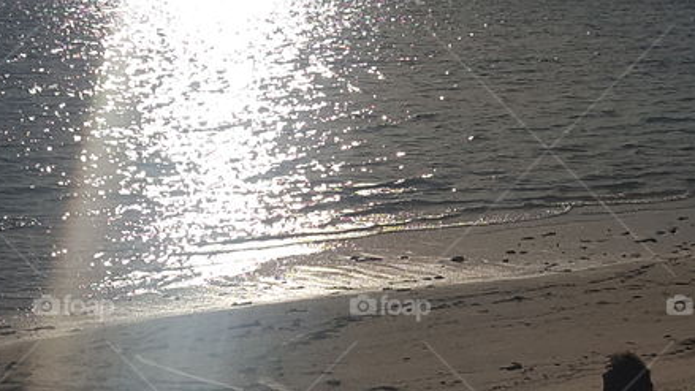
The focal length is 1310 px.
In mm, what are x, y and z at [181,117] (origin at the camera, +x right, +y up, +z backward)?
(-4458, 2074, -35440)

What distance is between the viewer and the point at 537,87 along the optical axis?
139ft

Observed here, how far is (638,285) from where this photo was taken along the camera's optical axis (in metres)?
13.7

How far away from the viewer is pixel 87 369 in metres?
11.1

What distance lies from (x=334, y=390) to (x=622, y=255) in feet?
21.9

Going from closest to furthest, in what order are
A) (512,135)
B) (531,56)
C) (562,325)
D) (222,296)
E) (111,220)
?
(562,325) < (222,296) < (111,220) < (512,135) < (531,56)

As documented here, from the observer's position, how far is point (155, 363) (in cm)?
1131

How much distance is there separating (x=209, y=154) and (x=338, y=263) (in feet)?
39.8

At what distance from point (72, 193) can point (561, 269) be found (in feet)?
34.7

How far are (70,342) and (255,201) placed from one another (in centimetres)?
915

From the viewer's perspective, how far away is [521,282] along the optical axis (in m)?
14.3

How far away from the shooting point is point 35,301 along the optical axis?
1453 centimetres

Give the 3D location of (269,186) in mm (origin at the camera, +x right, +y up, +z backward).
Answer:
(-1351, 162, -22956)

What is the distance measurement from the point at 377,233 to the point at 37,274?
487 cm

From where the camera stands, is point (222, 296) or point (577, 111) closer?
point (222, 296)

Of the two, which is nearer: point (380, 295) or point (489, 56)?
point (380, 295)

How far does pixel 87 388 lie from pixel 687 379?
4756 mm

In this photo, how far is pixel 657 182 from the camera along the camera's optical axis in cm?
2259

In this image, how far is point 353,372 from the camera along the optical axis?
1078 cm

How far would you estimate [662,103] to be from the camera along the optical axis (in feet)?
116

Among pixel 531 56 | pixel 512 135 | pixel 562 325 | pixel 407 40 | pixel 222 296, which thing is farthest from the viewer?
pixel 407 40

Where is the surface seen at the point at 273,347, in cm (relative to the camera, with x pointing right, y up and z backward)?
(-66, -136, -1169)

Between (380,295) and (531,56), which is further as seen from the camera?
(531,56)
